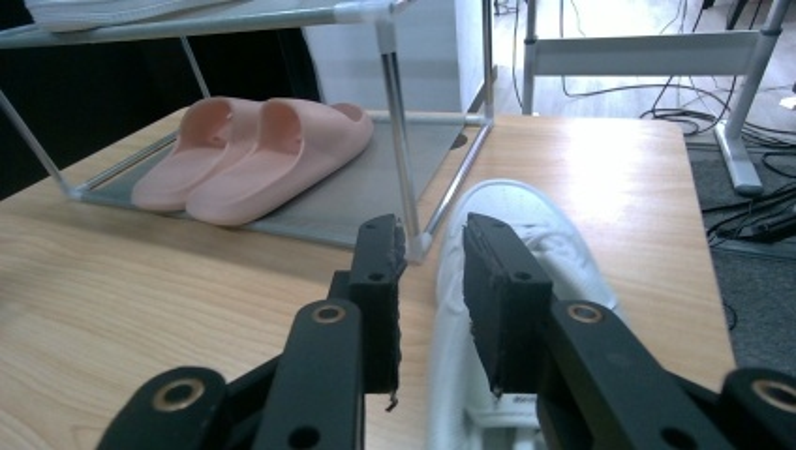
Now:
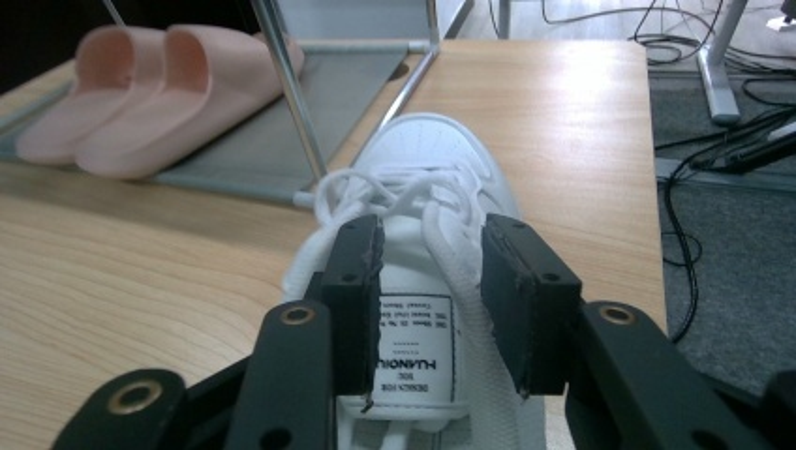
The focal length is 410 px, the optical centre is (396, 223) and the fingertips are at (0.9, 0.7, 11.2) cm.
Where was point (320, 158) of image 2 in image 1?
[415, 212]
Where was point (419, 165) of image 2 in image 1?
[518, 222]
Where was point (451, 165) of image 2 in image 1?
[544, 224]
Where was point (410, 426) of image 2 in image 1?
[532, 435]
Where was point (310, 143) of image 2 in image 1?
[409, 198]
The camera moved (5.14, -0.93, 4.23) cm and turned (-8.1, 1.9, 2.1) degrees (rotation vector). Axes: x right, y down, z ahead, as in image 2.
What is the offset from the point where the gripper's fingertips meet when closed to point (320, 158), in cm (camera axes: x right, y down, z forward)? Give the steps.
Same point in image 1: (415, 212)
Lens distortion: small
Without the rotation = (415, 212) rotated by (8.1, -1.9, -2.1) degrees = (400, 153)
Shift in x = 400 − 320 = 80 px
Pixels from centre = 400 − 396 = 4 px
Depth = (focal length × move right − pixels from centre × move ahead) ÷ shift = (410 × 5.14 − 4 × 4.23) ÷ 80 = (2107.4 − 16.92) ÷ 80 = 2090.48 ÷ 80 = 26.1 cm
Right of the camera = (x − centre x) × depth ÷ focal length = (320 − 396) × 26.1 ÷ 410 = -4.8 cm
Down from the camera = (y − centre y) × depth ÷ focal length = (158 − 223) × 26.1 ÷ 410 = -4.1 cm
From the fingertips = (right, down, depth) − fingertips = (-4.8, -4.1, 26.1) − (0.9, 0.7, 11.2) = (-5.7, -4.8, 14.9) cm
Between the fingers? no
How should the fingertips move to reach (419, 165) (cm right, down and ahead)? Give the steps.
Same point in image 1: (518, 222)
Lens distortion: small
Without the rotation = (518, 222) rotated by (8.1, -1.9, -2.1) degrees = (503, 160)
Shift in x = 503 − 419 = 84 px
Pixels from centre = 503 − 396 = 107 px
Depth = (focal length × move right − pixels from centre × move ahead) ÷ shift = (410 × 5.14 − 107 × 4.23) ÷ 84 = (2107.4 − 452.61) ÷ 84 = 1654.79 ÷ 84 = 19.7 cm
Right of the camera = (x − centre x) × depth ÷ focal length = (419 − 396) × 19.7 ÷ 410 = 1.1 cm
Down from the camera = (y − centre y) × depth ÷ focal length = (165 − 223) × 19.7 ÷ 410 = -2.8 cm
From the fingertips = (right, down, depth) − fingertips = (1.1, -2.8, 19.7) − (0.9, 0.7, 11.2) = (0.2, -3.5, 8.5) cm
Between the fingers? no
